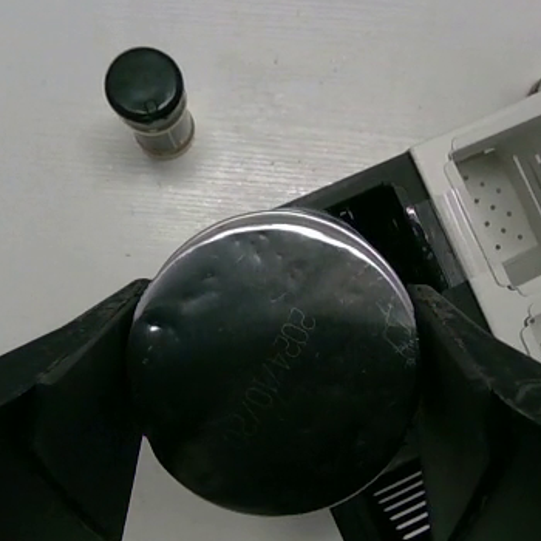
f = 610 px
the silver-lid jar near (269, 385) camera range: 11 cm.
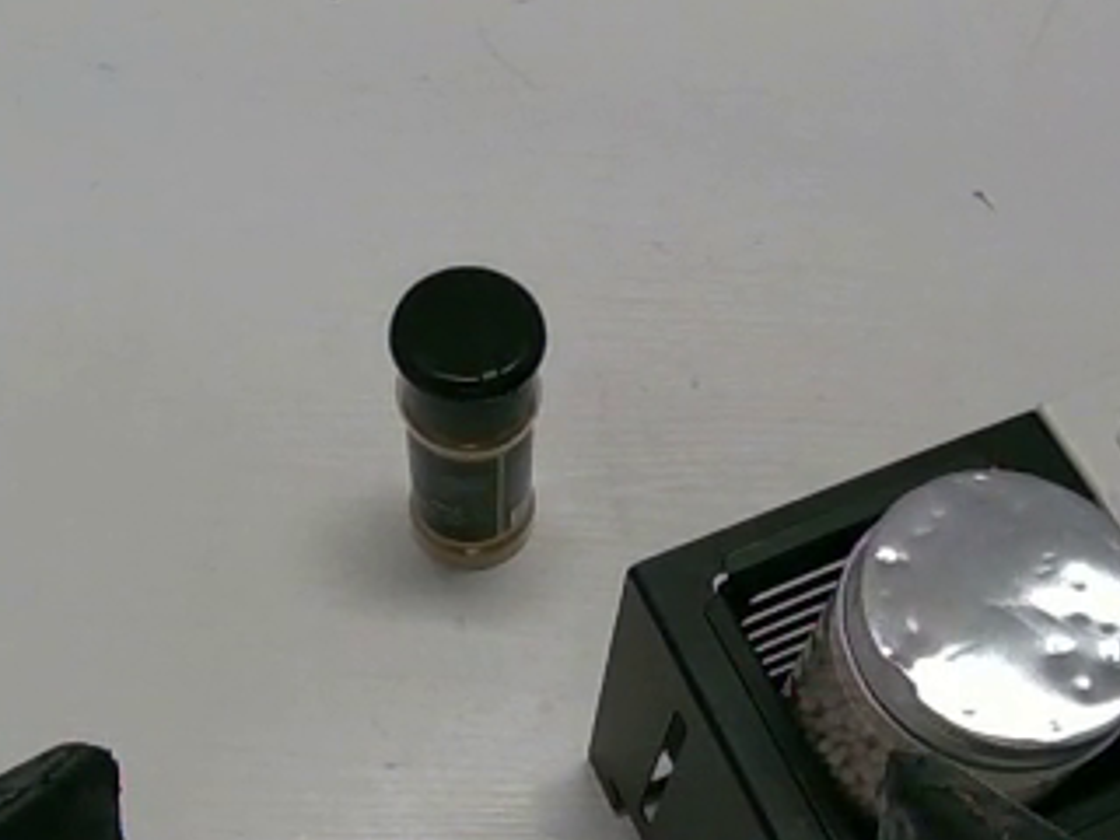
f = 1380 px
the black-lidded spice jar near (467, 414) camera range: 36 cm.
